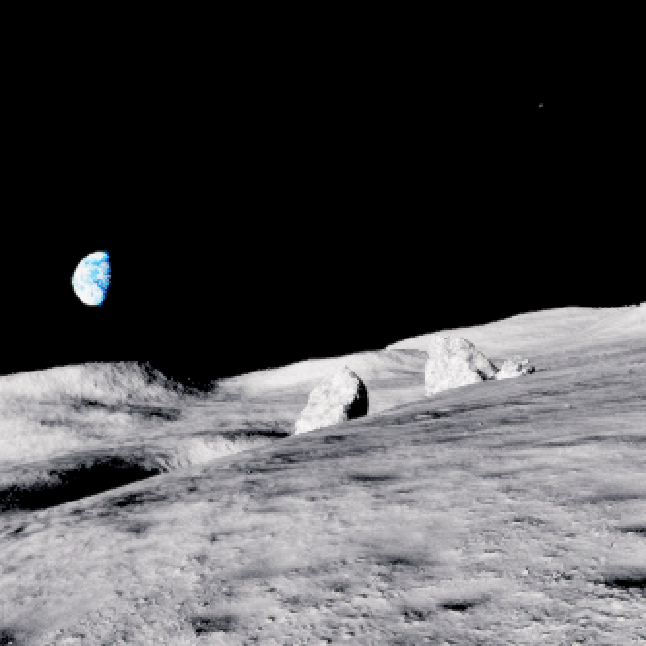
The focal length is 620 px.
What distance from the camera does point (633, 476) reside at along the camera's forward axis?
7404mm

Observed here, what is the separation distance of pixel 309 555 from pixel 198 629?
174 centimetres

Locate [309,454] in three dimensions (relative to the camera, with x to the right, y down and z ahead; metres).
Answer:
(-0.35, 3.42, 15.80)

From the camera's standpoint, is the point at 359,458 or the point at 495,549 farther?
the point at 359,458

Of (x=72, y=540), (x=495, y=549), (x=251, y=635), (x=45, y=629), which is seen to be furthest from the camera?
(x=72, y=540)

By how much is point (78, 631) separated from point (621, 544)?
17.3ft

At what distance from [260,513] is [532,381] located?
20493 millimetres

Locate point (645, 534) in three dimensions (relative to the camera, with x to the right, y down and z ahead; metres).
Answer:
(2.91, 1.93, 5.62)

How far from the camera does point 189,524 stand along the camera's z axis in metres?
10.0

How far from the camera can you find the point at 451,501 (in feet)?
26.3

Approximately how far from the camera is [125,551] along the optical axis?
9228 mm

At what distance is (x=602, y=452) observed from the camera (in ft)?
29.1

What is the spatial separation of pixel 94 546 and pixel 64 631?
13.5 ft

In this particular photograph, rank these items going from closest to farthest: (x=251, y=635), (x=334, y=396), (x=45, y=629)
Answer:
(x=251, y=635) < (x=45, y=629) < (x=334, y=396)

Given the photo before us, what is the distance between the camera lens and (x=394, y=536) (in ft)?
23.2

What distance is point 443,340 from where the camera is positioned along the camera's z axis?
58833mm

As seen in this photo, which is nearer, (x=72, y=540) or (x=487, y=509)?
(x=487, y=509)

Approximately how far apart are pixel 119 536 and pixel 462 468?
584cm

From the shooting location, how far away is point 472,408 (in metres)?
18.9

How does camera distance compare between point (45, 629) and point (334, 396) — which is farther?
point (334, 396)

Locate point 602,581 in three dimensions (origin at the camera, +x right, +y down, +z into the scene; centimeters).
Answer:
(220, 205, 489)

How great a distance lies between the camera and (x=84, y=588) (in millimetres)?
7720

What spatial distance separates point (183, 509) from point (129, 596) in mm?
4584
